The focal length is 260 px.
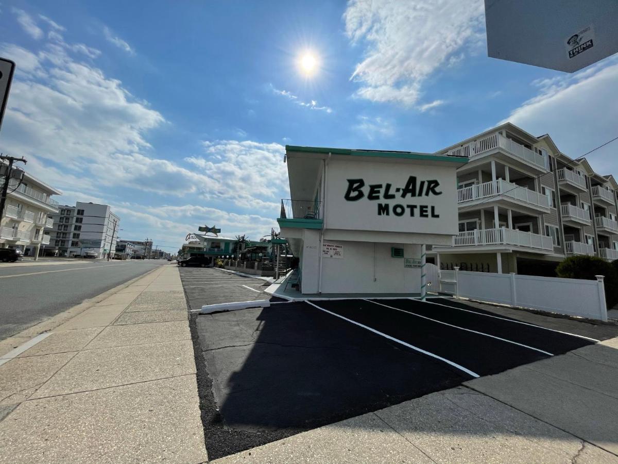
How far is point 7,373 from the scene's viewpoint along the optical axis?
3463 millimetres

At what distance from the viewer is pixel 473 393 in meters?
3.33

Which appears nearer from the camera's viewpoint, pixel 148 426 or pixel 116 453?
pixel 116 453

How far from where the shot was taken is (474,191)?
17938mm

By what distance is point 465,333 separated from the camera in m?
6.35

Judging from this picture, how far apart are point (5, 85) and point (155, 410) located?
3.24m

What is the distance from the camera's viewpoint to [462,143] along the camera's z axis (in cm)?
1997

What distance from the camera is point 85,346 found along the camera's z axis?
4562 mm

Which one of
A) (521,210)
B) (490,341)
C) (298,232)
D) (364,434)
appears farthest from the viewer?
(521,210)

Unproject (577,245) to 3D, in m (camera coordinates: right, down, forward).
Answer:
(22.38, 1.14, 22.05)

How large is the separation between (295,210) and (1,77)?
66.8 feet

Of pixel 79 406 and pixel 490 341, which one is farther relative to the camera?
pixel 490 341

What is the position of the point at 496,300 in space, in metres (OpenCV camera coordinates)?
(8.61, 3.15, 12.14)

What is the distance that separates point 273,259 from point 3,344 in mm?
24921

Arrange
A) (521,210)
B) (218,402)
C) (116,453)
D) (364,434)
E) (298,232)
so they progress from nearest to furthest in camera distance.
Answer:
1. (116,453)
2. (364,434)
3. (218,402)
4. (298,232)
5. (521,210)

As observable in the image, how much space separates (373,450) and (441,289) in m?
15.0

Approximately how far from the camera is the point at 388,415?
9.01 ft

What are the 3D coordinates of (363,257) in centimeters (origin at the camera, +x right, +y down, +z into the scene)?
(255, 116, 1230)

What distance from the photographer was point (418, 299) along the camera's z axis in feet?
38.9

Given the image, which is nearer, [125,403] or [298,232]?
[125,403]

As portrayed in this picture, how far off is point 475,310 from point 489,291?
3.63 meters

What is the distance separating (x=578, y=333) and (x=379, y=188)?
7.74m

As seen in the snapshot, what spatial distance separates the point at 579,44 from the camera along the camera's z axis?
3.22 m
